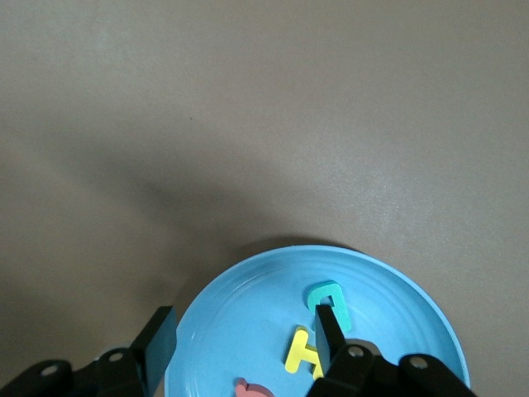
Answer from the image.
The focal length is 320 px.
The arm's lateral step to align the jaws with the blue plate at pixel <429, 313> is 115 millimetres right.
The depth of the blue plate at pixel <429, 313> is 202 millimetres.
